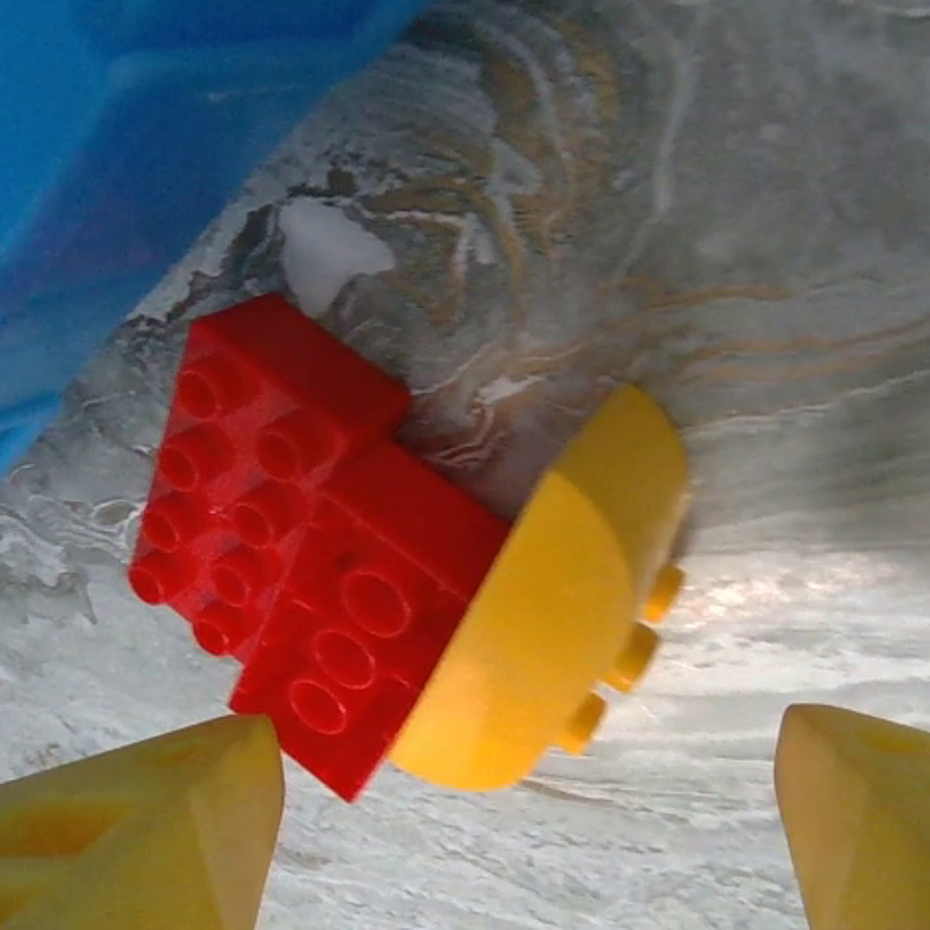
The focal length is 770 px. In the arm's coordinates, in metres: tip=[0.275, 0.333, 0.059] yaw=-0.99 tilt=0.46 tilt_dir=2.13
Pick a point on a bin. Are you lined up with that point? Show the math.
Bin: at (46, 180)
Where the gripper would land: (566, 692)
Gap right in the picture ≈ -0.040 m
Gap up in the picture ≈ 0.066 m
Picture right, in the arm's axes = (cos(yaw), sin(yaw)) = (cos(-0.99), sin(-0.99)) = (0.549, -0.836)
Picture up, in the arm's axes = (-sin(yaw), cos(yaw)) = (0.836, 0.549)
Move = gap right × picture right + gap up × picture up = -0.040 × (0.549, -0.836) + 0.066 × (0.836, 0.549) = (0.033, 0.070) m
Target = tip + move = (0.275, 0.333) + (0.033, 0.070) = (0.308, 0.403) m
Distance to move = √(0.033² + 0.070²) = 0.077 m
Lined up (within 0.02 m)? 0.077 ≥ 0.02, so no
